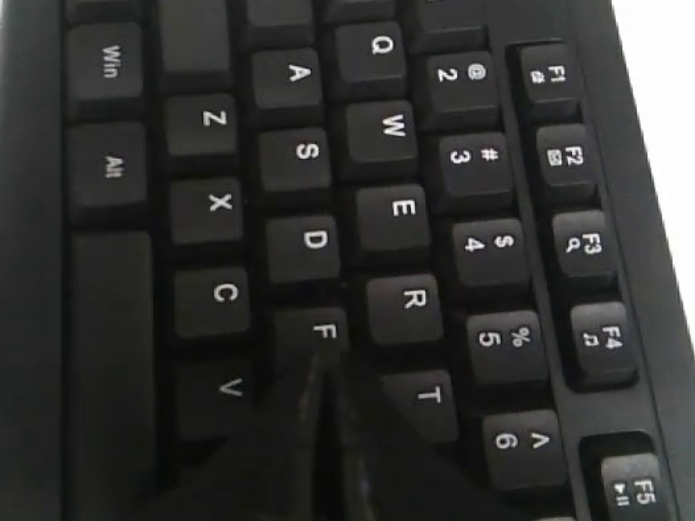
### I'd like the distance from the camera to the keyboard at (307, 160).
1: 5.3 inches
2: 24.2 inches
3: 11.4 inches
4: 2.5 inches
1

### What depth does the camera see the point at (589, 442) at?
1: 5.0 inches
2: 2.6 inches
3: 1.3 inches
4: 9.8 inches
1

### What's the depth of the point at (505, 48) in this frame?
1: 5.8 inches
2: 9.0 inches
1

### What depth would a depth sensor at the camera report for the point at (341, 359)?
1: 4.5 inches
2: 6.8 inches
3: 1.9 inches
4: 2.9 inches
1

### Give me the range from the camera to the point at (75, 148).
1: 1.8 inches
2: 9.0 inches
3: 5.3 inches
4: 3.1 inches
3

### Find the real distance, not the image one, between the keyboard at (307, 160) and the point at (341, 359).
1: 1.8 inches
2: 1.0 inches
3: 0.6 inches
1

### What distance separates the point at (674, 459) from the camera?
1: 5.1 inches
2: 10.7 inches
1

